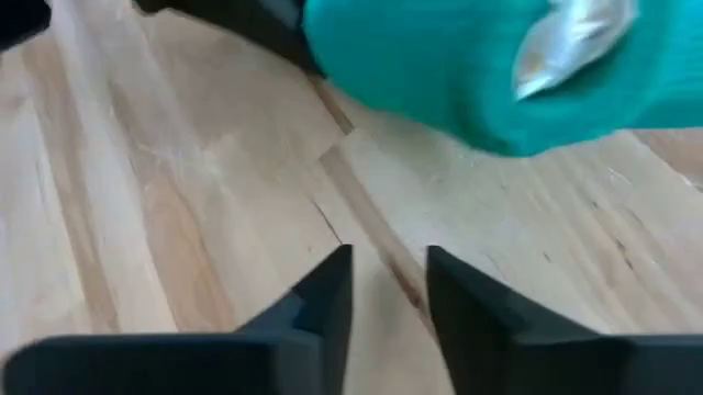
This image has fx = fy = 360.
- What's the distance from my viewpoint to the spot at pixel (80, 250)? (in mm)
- 180 mm.
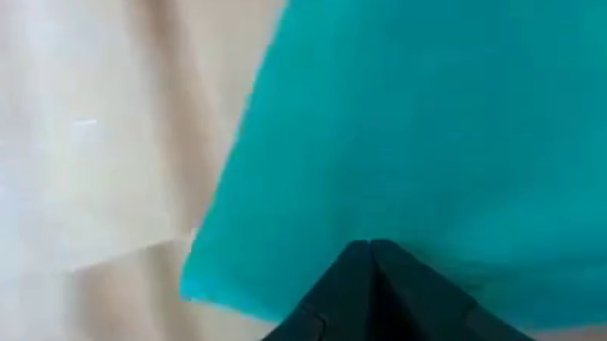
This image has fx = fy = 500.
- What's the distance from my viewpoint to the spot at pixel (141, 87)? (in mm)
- 130 mm.
